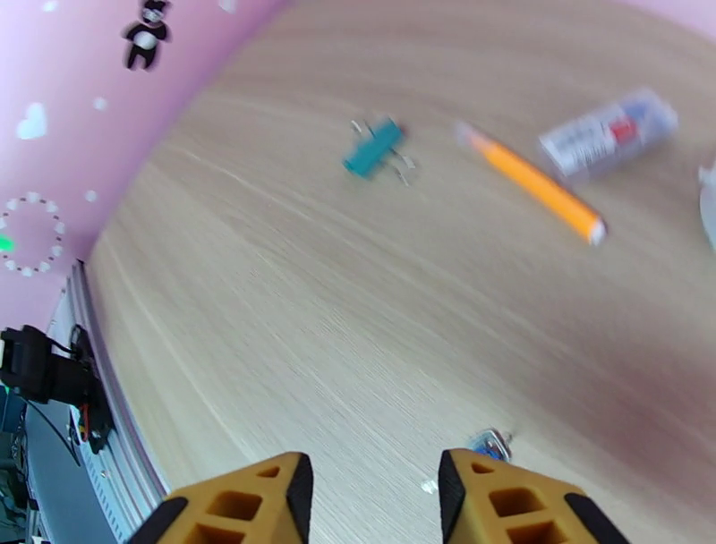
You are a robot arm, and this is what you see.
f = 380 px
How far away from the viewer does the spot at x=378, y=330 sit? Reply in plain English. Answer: 24 cm, roughly.
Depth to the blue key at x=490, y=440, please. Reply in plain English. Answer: Roughly 19 cm.
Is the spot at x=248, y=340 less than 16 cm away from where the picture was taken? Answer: no
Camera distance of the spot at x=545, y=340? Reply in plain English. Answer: I'd estimate 19 cm.
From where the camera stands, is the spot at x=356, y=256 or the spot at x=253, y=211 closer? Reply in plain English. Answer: The spot at x=356, y=256 is nearer.
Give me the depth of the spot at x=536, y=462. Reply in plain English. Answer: I'd estimate 17 cm.
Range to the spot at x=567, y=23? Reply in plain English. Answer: 27 cm.
